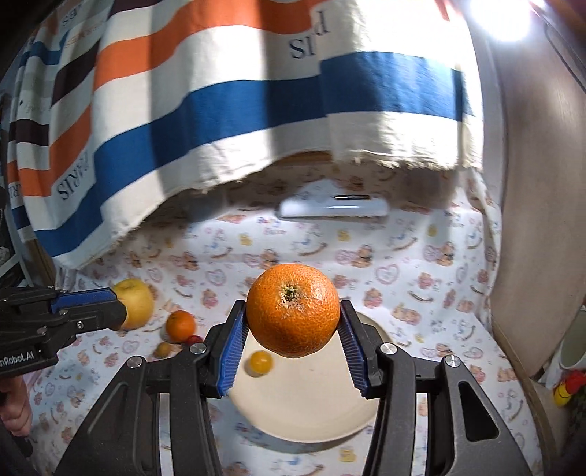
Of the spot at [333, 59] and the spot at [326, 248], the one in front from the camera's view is the spot at [333, 59].
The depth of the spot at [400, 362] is 6.6cm.
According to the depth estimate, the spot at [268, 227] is 29.7cm from the camera.
